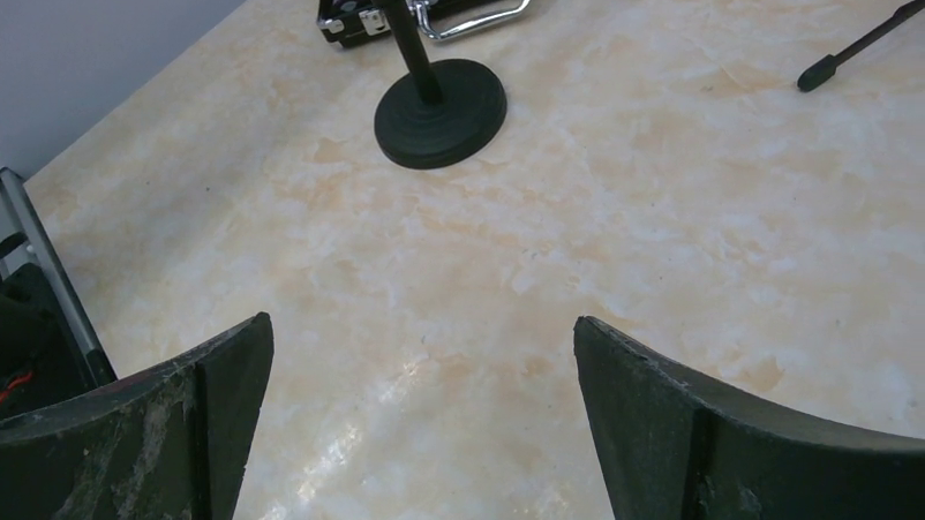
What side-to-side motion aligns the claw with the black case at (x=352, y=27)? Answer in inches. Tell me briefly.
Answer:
Maybe 2.9 inches to the left.
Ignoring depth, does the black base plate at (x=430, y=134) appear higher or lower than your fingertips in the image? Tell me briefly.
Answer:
The black base plate at (x=430, y=134) is higher in the image.
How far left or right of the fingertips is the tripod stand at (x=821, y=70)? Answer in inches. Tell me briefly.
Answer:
Close to 9.7 inches to the right.
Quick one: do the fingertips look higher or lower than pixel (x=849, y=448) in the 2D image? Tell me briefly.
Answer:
In the 2D image, the fingertips appear higher than pixel (x=849, y=448).
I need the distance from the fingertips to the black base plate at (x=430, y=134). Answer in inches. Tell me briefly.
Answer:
Roughly 10.2 inches.
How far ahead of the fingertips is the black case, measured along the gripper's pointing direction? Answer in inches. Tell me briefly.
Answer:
Estimated 15.4 inches.
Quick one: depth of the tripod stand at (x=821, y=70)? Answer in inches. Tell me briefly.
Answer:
Around 12.2 inches.
